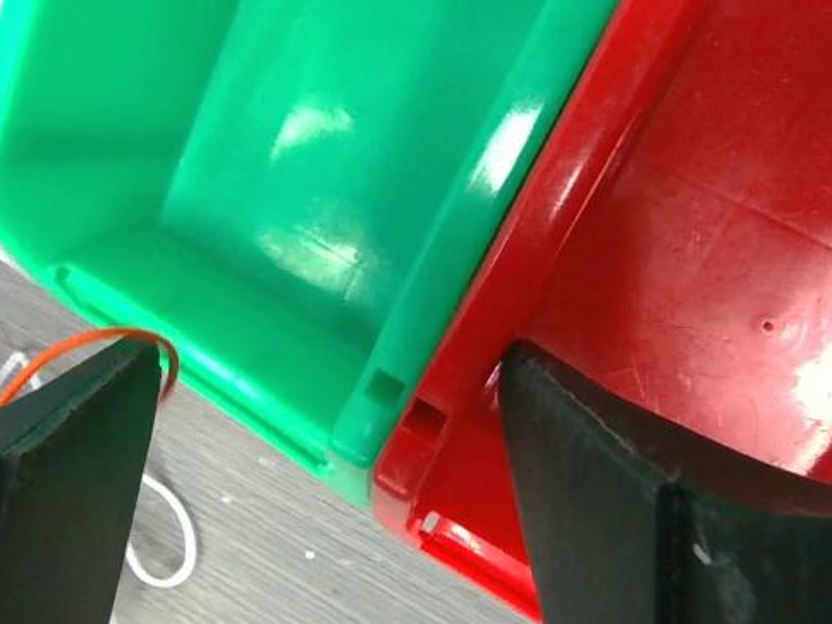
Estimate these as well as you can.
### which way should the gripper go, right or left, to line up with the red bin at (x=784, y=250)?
Right.

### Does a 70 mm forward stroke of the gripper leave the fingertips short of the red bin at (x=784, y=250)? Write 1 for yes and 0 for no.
0

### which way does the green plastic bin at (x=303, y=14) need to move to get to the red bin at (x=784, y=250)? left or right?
Right.

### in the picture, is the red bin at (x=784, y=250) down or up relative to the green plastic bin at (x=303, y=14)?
Down.

